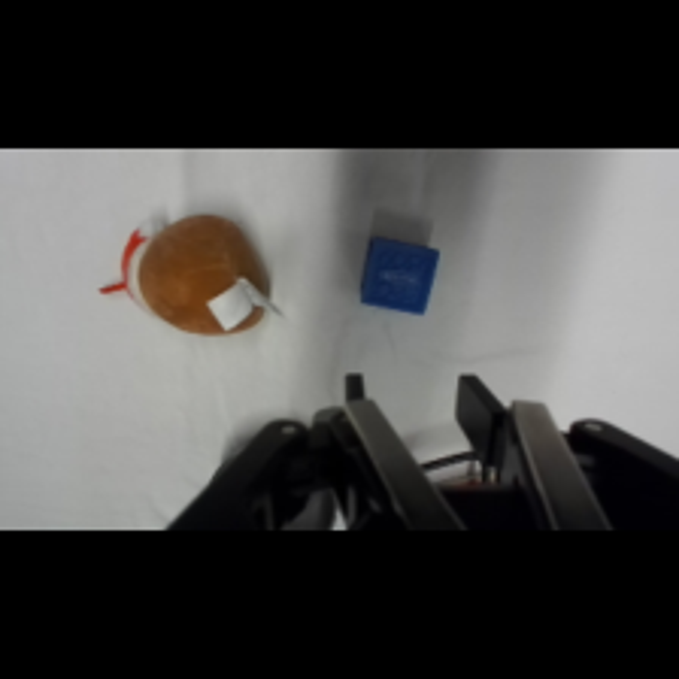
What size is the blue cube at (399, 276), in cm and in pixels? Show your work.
Actual span ~ 5.8 cm
Edges: (365, 269), (433, 283)
Span in the image = sqrt((433 - 365)**2 + (283 - 269)**2) = 69 px
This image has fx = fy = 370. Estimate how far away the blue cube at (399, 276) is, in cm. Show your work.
Distance from the camera = focal length * actual span / span in the image = 370 * 5.8 / 69 = 31.1 cm
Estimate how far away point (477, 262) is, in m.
0.35
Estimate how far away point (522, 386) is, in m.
0.38
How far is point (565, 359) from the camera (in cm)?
37.4
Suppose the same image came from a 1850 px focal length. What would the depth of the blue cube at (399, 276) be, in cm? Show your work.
Distance from the camera = focal length * actual span / span in the image = 1850 * 5.8 / 69 = 155.5 cm
